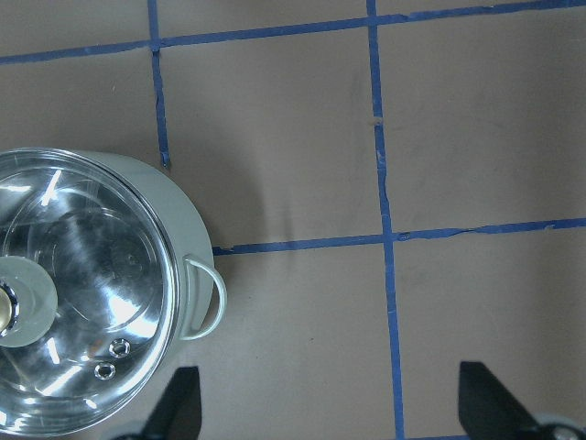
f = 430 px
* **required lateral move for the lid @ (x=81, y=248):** left
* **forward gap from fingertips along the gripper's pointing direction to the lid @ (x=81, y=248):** 30 cm
